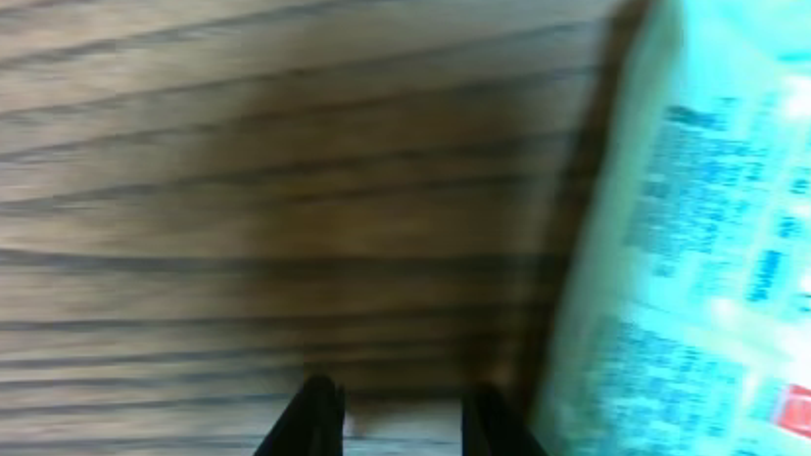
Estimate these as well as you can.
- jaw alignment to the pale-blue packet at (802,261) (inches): 1.7 right and 1.3 up
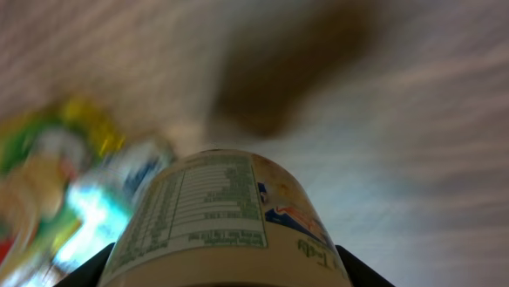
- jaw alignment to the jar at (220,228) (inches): 0.1 left and 1.2 up
